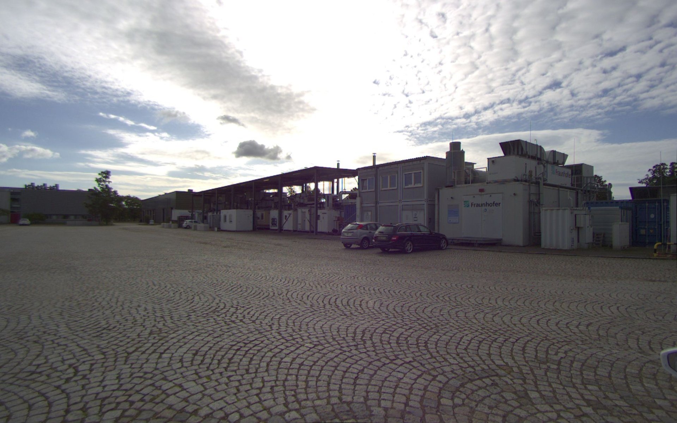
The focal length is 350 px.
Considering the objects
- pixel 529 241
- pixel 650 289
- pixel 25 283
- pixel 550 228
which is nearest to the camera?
pixel 25 283

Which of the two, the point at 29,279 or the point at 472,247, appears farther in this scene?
the point at 472,247

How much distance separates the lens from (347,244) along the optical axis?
20.7 m

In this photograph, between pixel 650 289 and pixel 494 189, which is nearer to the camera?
pixel 650 289

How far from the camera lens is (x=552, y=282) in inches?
319

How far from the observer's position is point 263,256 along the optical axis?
1370cm

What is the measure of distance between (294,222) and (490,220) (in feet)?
91.9

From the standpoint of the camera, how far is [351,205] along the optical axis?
34.8m

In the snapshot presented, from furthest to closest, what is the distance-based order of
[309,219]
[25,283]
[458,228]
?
[309,219]
[458,228]
[25,283]

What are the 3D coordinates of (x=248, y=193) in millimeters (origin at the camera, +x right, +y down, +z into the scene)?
(-14428, -3095, 53877)

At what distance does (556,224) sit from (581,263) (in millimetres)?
5492

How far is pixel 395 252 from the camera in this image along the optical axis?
16193 mm

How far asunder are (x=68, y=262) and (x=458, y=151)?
21.1 metres

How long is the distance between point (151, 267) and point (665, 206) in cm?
2116

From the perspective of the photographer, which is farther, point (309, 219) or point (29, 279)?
point (309, 219)

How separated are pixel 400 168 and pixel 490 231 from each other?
8.25m

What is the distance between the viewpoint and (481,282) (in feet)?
25.5

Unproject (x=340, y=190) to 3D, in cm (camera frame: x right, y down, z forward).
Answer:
(-6, -258, 3888)

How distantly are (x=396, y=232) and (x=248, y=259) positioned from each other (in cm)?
754

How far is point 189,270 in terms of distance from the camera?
30.1 ft

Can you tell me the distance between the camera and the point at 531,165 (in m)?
21.4

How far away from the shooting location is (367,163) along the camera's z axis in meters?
28.8

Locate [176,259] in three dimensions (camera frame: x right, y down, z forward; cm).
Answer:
(-555, 149, 1173)
